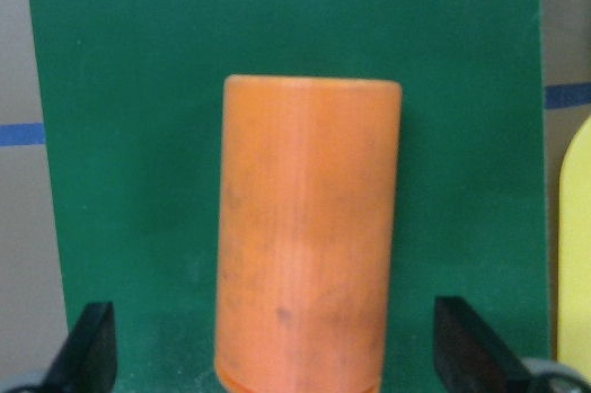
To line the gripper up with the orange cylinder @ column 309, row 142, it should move 0.7 centimetres to the right and 5.7 centimetres up.
